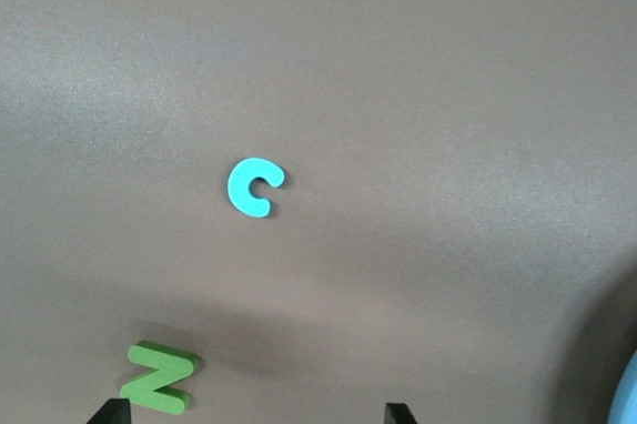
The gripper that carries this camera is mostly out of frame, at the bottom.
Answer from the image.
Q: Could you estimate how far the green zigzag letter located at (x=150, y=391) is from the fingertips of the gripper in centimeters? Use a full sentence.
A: The green zigzag letter located at (x=150, y=391) is located 6.7 cm from the end effector's fingertips.
